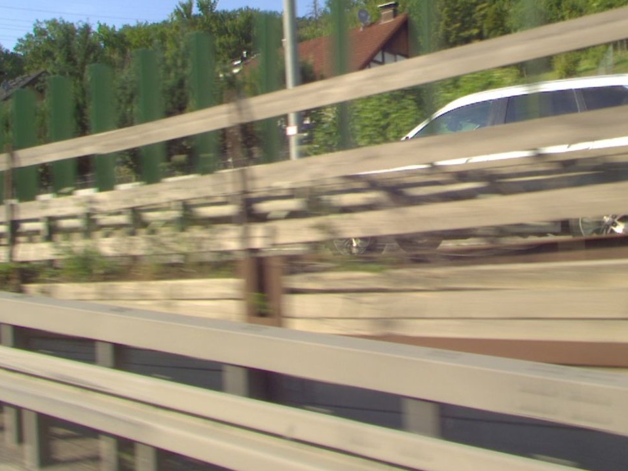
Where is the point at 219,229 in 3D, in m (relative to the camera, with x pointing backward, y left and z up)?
(-5.25, 0.74, 0.05)

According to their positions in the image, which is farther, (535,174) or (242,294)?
(242,294)

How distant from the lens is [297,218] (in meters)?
4.71

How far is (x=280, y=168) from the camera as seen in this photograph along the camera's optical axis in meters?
4.14

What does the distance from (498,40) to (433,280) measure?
125cm

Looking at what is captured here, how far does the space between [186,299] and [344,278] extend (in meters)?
1.31

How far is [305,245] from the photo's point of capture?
4065 millimetres

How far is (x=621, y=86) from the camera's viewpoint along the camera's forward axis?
5.45 m

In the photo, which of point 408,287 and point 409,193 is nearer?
point 408,287

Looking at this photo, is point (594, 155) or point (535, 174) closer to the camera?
point (594, 155)

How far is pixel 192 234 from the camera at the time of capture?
17.1 ft

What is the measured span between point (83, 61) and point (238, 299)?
90.2ft

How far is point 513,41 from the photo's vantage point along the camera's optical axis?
321 cm

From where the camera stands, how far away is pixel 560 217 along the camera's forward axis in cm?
307

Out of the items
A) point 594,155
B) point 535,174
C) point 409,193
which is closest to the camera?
point 594,155

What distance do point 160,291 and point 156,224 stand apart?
47 centimetres

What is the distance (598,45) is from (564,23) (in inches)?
7.9

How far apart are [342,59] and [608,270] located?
7.15 feet

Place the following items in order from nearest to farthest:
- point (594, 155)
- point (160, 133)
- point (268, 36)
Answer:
point (594, 155) → point (268, 36) → point (160, 133)

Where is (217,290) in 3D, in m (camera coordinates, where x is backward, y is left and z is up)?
(-4.22, 0.60, -0.33)

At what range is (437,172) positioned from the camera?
3.78 m

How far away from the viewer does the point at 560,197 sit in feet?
10.1

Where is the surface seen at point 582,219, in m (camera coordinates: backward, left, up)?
(-3.00, -1.30, 0.07)
